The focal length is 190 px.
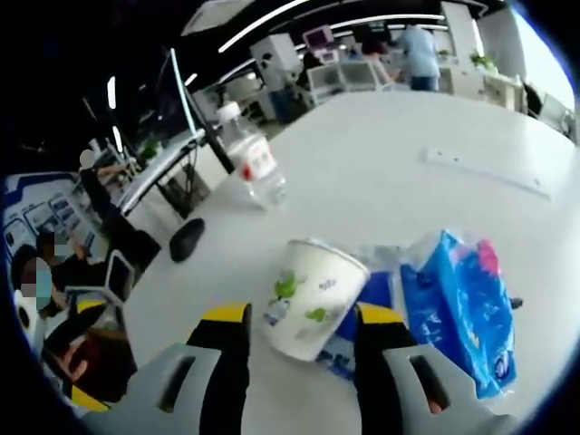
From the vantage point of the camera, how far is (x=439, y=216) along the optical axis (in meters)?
0.191

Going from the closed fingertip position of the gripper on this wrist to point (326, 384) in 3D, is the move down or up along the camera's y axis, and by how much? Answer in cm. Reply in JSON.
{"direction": "down", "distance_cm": 8.8}

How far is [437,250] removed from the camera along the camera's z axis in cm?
11.8

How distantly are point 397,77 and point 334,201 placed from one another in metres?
2.618

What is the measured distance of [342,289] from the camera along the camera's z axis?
12.3 centimetres

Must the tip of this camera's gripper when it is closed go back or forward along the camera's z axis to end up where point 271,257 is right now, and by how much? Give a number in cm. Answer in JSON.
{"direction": "forward", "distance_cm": 11.5}

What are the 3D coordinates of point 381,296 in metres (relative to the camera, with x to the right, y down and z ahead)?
(0.073, 0.067, 0.149)

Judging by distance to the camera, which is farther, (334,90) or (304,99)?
(304,99)

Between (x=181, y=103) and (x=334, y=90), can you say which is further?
(x=334, y=90)

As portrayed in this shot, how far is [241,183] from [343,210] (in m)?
0.266

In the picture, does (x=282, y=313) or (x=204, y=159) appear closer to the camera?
(x=282, y=313)

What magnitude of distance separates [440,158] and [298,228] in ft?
0.905

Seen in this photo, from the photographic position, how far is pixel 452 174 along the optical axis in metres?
0.223

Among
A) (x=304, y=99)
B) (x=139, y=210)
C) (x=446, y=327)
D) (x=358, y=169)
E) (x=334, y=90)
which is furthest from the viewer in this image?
(x=304, y=99)

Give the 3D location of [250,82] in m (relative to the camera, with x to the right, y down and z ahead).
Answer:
(-1.192, -3.402, 3.663)

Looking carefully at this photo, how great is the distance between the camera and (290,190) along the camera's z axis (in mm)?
330

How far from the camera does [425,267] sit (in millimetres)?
127

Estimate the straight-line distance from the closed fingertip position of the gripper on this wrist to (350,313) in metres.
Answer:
0.050

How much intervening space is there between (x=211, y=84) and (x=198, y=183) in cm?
407.4

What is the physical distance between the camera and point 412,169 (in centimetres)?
26.0

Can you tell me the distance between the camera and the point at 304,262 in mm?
133

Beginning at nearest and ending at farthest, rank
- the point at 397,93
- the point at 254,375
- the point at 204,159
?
the point at 254,375 < the point at 397,93 < the point at 204,159

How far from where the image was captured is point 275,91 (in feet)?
9.214

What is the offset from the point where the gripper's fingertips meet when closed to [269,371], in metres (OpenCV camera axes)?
(-0.040, 0.091, 0.015)

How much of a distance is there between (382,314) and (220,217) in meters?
0.339

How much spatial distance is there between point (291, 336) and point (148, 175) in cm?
48.9

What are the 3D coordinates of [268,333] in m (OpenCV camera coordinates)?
(-0.022, 0.082, 0.121)
